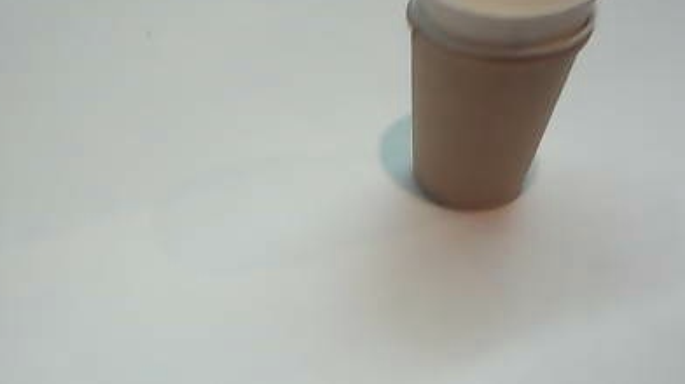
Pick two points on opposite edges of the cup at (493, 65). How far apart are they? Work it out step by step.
Actual size ≈ 6.4 cm
Edges: (413, 43), (561, 85)
Size in pixels = √((561 - 413)² + (85 - 43)²) = 154 px
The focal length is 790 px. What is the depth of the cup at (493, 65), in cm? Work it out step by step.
Distance from the camera = focal length × actual size / size in pixels = 790 × 6.4 / 154 = 32.8 cm
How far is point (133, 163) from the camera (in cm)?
42.3
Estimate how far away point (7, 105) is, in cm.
46.8
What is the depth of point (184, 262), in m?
0.371
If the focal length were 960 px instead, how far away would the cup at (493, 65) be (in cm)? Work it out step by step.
Distance from the camera = focal length × actual size / size in pixels = 960 × 6.4 / 154 = 39.9 cm
